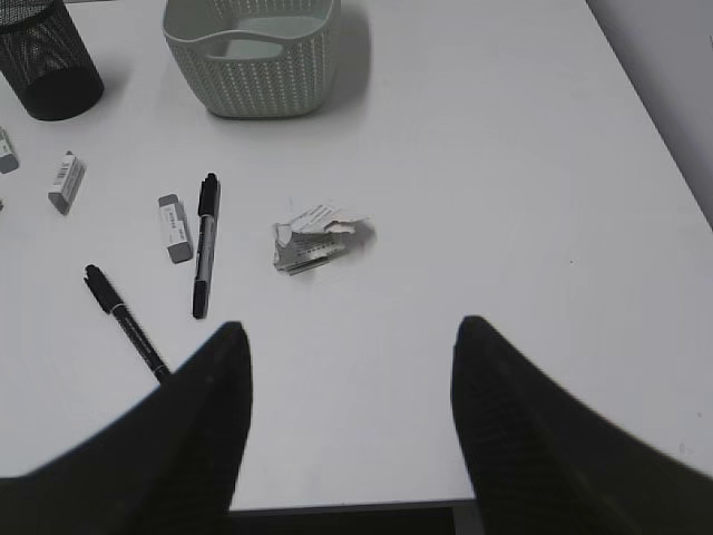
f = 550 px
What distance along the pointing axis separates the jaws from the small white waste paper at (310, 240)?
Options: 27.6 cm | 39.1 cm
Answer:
27.6 cm
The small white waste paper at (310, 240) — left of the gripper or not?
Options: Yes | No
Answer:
Yes
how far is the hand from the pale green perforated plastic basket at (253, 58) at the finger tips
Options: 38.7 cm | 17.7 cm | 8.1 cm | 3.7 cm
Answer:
38.7 cm
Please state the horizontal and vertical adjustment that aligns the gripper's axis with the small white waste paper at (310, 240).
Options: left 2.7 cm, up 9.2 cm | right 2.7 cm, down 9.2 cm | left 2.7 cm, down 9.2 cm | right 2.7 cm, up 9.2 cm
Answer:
left 2.7 cm, down 9.2 cm
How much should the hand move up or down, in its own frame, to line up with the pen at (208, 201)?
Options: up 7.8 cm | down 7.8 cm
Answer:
down 7.8 cm
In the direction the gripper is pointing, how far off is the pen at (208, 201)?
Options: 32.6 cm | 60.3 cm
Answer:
32.6 cm
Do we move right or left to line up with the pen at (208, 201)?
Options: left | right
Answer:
left
